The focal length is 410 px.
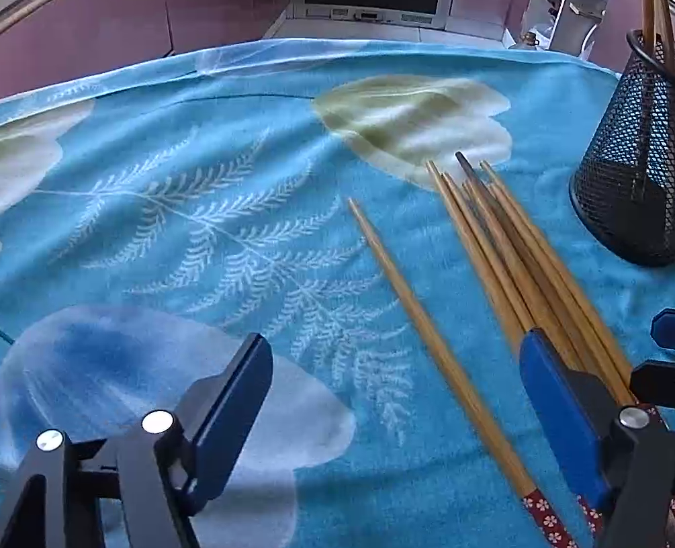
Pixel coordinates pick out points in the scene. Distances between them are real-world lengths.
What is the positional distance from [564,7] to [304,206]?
1.724 m

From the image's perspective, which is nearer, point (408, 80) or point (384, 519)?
point (384, 519)

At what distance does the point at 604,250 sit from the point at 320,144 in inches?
6.41

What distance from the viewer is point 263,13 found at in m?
1.663

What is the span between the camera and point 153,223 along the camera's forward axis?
0.184 metres

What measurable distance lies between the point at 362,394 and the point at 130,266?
11.4 cm

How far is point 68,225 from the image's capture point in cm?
18.0

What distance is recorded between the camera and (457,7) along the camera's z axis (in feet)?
6.243

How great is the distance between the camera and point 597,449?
64 mm

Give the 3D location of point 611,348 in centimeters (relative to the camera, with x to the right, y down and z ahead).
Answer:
(11.3, 3.5, 14.5)

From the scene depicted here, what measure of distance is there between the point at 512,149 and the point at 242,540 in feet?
0.787

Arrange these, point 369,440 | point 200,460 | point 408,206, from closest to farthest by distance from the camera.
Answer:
point 200,460
point 369,440
point 408,206

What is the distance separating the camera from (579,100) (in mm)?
261

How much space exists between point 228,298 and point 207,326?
0.57 inches

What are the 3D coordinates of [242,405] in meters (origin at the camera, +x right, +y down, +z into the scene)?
(-0.024, 0.033, 0.098)

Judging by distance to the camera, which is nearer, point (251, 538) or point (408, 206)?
point (251, 538)

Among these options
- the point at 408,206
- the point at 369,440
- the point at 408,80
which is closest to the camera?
the point at 369,440

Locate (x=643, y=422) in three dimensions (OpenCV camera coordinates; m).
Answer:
(0.060, 0.033, 0.063)

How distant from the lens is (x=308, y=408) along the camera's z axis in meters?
0.138

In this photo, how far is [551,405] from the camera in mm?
88

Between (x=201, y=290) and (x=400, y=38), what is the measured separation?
86.76 inches

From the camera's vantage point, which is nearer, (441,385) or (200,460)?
(200,460)

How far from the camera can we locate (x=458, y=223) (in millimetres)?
187
